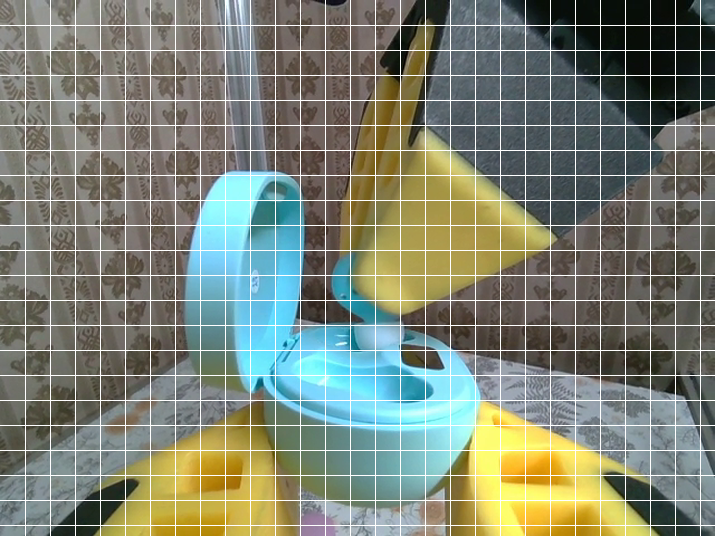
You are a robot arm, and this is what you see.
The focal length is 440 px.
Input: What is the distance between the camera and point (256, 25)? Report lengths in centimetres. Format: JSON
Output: {"result_cm": 73.9}
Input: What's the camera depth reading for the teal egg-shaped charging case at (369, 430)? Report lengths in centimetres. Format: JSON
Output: {"result_cm": 6.2}
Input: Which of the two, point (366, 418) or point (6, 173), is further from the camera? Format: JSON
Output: {"result": "point (6, 173)"}
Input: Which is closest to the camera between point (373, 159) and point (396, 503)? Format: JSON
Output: {"result": "point (396, 503)"}
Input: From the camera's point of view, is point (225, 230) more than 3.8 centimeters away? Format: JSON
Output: {"result": true}
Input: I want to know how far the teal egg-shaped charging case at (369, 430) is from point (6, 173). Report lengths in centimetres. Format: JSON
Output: {"result_cm": 58.9}
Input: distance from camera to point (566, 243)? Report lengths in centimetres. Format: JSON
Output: {"result_cm": 63.8}
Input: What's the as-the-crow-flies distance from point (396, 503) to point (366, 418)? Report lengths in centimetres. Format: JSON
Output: {"result_cm": 1.6}
